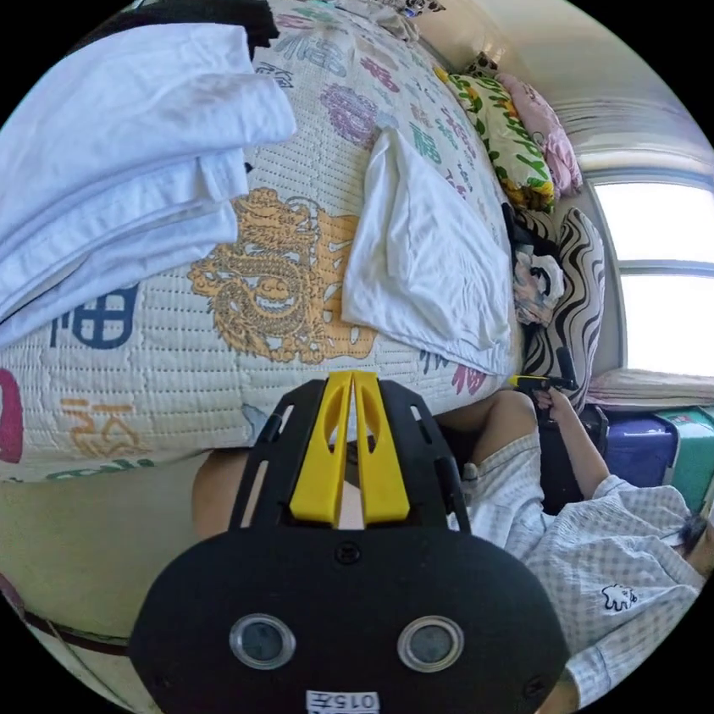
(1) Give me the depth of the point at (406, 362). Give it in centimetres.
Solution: 30.6 cm
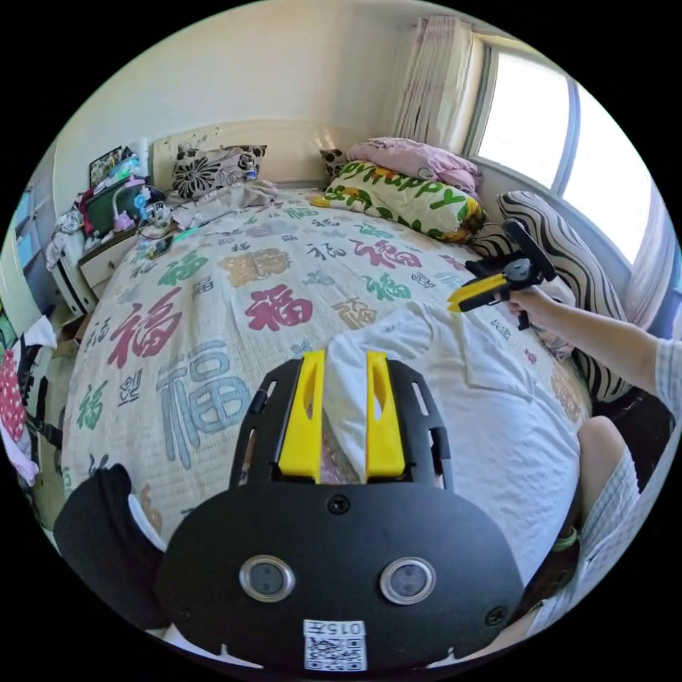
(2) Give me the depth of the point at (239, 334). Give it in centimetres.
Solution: 30.8 cm
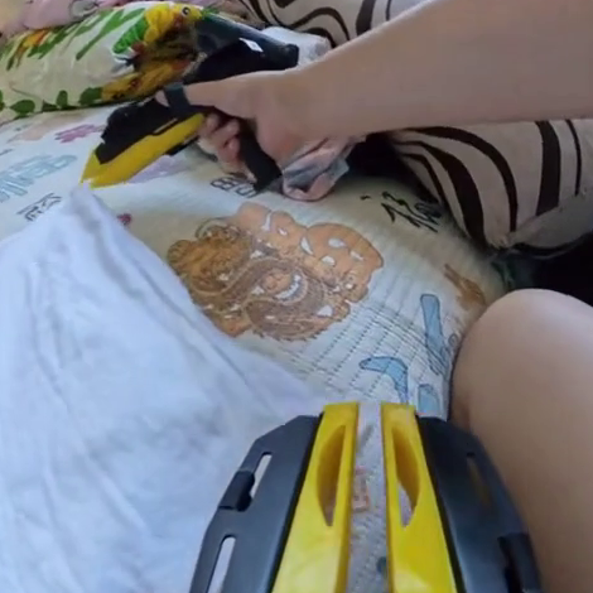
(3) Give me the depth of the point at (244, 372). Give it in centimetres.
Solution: 24.3 cm
